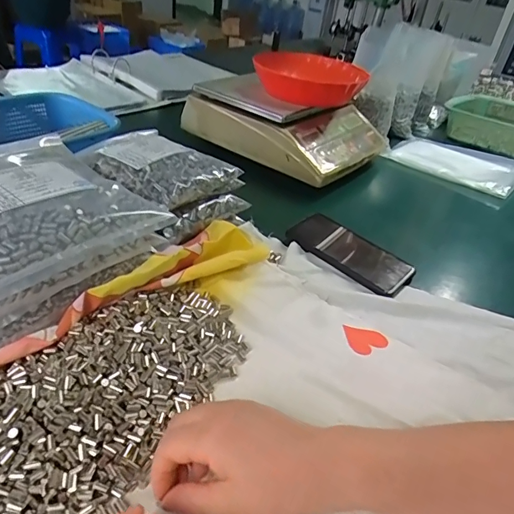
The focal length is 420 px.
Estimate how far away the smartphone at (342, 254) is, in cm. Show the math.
Edges: (296, 223), (405, 285)
Physical size across the view ≈ 16.6 cm
Size in the image = √((405 − 296)² + (285 − 223)²) = 125 px
Depth = focal length × physical size ÷ size in the image = 420 × 16.6 ÷ 125 = 55.8 cm
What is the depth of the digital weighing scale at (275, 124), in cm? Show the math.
Edges: (193, 85), (370, 160)
Physical size across the view ≈ 38.1 cm
Size in the image = √((370 − 193)² + (160 − 85)²) = 192 px
Depth = focal length × physical size ÷ size in the image = 420 × 38.1 ÷ 192 = 83.3 cm
